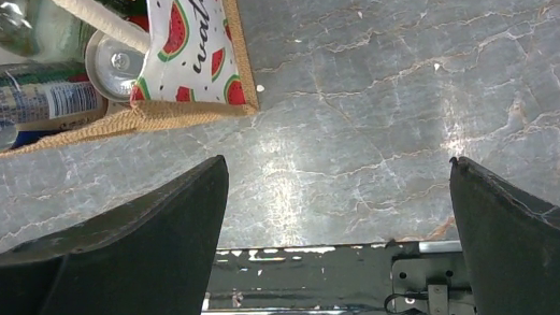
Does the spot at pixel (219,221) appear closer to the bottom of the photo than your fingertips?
Yes.
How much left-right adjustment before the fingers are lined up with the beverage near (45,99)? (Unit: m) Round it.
From here, 0.18 m to the left.
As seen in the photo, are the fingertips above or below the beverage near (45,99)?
In the photo, the fingertips are below the beverage near (45,99).
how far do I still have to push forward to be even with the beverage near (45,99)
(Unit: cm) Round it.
The beverage near (45,99): 10 cm.
